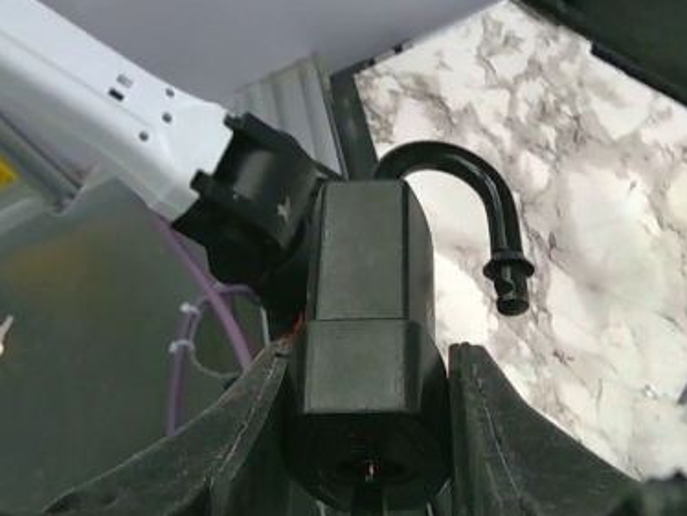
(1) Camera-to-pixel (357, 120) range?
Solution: 0.655m
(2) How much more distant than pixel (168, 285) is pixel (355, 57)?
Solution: 0.116m
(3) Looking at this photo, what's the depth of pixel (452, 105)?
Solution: 0.610m
